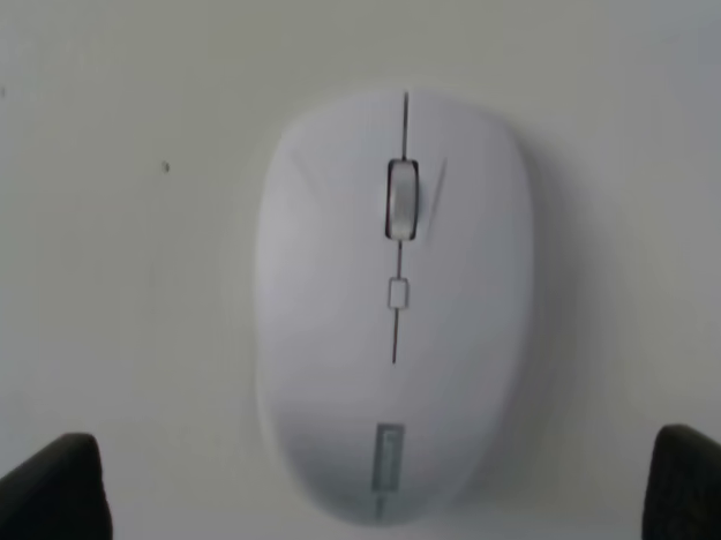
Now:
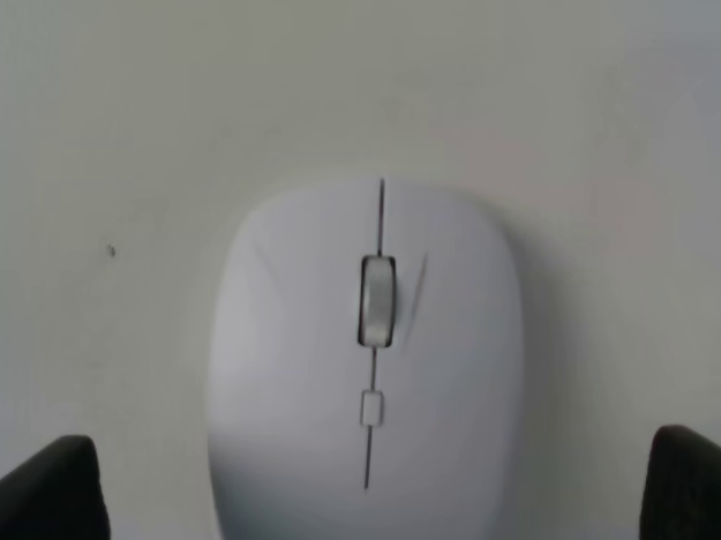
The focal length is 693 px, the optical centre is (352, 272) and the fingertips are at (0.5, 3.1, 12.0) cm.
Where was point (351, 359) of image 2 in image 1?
[379, 251]
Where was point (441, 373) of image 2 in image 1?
[459, 264]
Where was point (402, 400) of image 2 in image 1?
[424, 287]
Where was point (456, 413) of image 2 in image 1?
[472, 300]
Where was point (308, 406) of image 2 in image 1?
[341, 292]
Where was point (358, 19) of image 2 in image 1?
out of view
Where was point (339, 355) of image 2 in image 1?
[368, 248]
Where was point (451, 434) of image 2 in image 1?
[468, 318]
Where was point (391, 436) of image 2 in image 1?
[415, 318]
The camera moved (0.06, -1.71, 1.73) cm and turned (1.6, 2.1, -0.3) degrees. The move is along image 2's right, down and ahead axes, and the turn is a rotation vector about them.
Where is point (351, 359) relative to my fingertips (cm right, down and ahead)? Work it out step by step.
In image 1: (379, 251)
Lens distortion: small
Corrected for the turn = (379, 251) rotated by (-1.6, -2.1, 0.3) degrees = (354, 270)
Shift in y = 270 - 359 = -89 px
Pixels from centre = 270 - 272 = -2 px
Depth = (focal length · move down - pixels from centre · move ahead) / shift = (693 · (-1.71) - (-2) · 1.73) / (-89) = (-1185.03 - (-3.46)) / (-89) = -1181.57 / (-89) = 13.3 cm
Right of the camera = (x - centre x) · depth / focal length = (351 - 352) · 13.3 / 693 = 0.0 cm
Down from the camera = (y - centre y) · depth / focal length = (359 - 272) · 13.3 / 693 = 1.7 cm
From the fingertips = (right, down, depth) - fingertips = (0.0, 1.7, 13.3) - (0.5, 3.1, 12.0) = (-0.5, -1.4, 1.3) cm
Between the fingers? no
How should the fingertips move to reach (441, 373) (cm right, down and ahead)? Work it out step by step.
In image 1: (459, 264)
Lens distortion: small
Corrected for the turn = (459, 264) rotated by (-1.6, -2.1, 0.3) degrees = (433, 284)
Shift in y = 284 - 373 = -89 px
Pixels from centre = 284 - 272 = 12 px
Depth = (focal length · move down - pixels from centre · move ahead) / shift = (693 · (-1.71) - 12 · 1.73) / (-89) = (-1185.03 - 20.76) / (-89) = -1205.79 / (-89) = 13.5 cm
Right of the camera = (x - centre x) · depth / focal length = (441 - 352) · 13.5 / 693 = 1.7 cm
Down from the camera = (y - centre y) · depth / focal length = (373 - 272) · 13.5 / 693 = 2.0 cm
From the fingertips = (right, down, depth) - fingertips = (1.7, 2.0, 13.5) - (0.5, 3.1, 12.0) = (1.2, -1.1, 1.5) cm
Between the fingers? no
